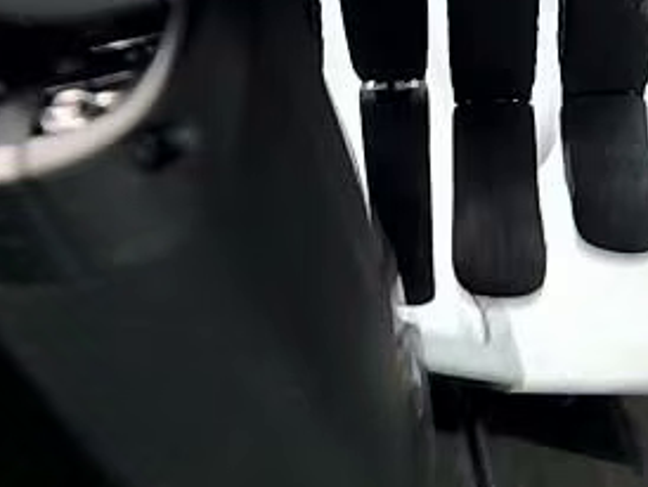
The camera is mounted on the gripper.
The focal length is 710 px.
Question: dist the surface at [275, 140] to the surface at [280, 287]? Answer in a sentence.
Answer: Going straight from the surface at [275, 140] to the surface at [280, 287] covers 1.4 cm.

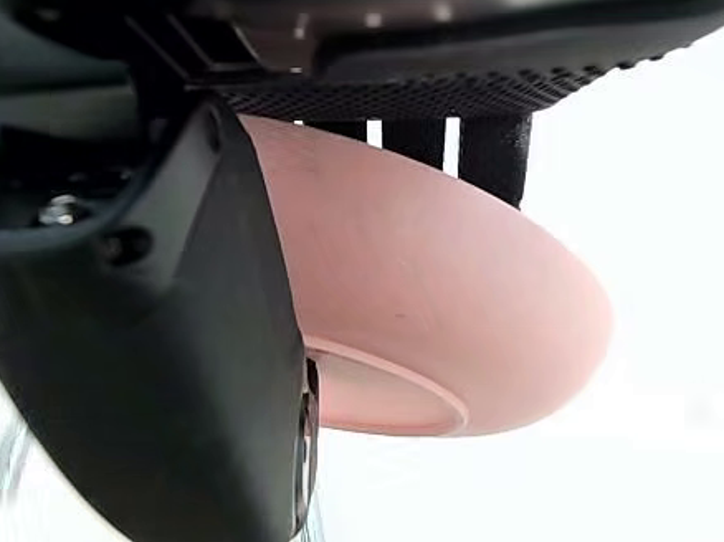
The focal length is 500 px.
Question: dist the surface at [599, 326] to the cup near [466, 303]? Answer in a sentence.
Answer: Going straight from the surface at [599, 326] to the cup near [466, 303] covers 3.5 cm.

